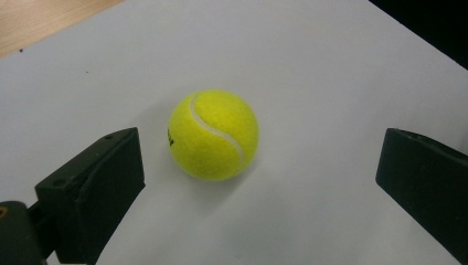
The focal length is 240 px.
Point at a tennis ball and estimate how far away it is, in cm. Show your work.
Position in the image: (213, 125)
Endpoints: (213, 89), (213, 179)
Span in the image = 179 - 89 = 90 px
True span ≈ 6.0 cm
Depth = focal length · true span / span in the image = 240 · 6.0 / 90 = 16.0 cm
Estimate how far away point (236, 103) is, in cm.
16.0
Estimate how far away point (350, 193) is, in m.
0.223
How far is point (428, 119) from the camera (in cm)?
28.6
